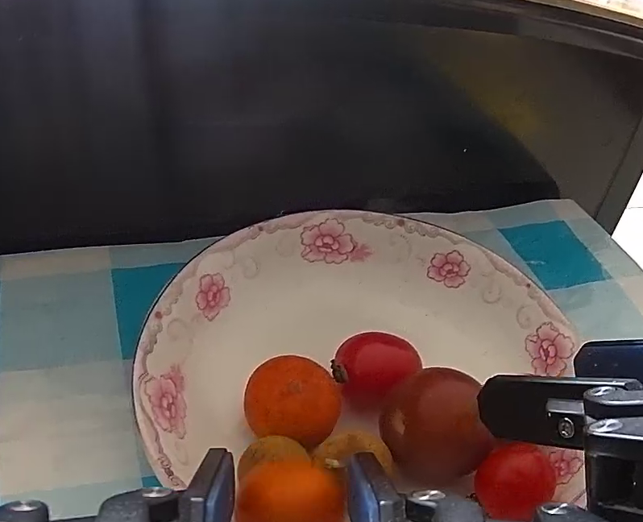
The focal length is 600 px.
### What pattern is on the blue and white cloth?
checked squares

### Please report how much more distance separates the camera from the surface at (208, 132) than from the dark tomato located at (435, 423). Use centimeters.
7.9 cm

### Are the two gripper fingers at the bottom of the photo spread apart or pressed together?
spread apart

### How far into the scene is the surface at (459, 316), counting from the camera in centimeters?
27.0 cm

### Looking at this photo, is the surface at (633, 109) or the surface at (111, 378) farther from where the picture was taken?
the surface at (633, 109)

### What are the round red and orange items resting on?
plate

